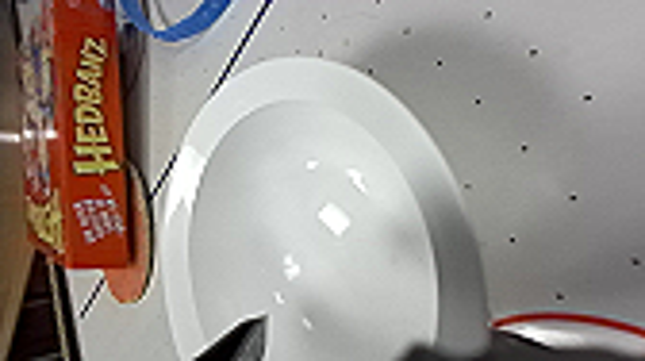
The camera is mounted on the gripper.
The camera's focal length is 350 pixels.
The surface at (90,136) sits 313 millimeters from the camera.
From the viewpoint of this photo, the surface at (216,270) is 169 millimeters away.
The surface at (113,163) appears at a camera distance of 324 millimeters.
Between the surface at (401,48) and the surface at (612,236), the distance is 108 millimeters.
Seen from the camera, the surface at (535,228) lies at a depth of 125 millimeters.
